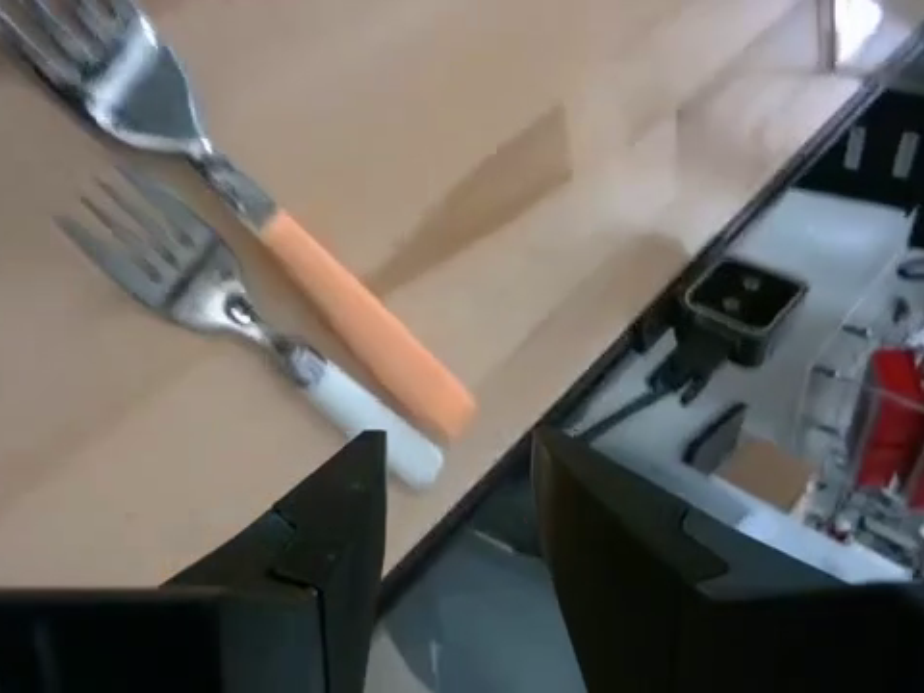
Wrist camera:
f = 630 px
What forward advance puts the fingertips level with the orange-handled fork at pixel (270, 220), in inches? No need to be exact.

3 in

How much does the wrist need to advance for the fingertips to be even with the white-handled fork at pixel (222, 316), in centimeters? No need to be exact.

7 cm

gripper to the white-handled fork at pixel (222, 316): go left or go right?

Left

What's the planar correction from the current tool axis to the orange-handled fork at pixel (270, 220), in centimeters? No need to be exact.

Left by 5 cm and up by 3 cm

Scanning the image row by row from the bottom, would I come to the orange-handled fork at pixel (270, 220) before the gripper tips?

No

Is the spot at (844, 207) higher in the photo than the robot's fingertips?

Yes

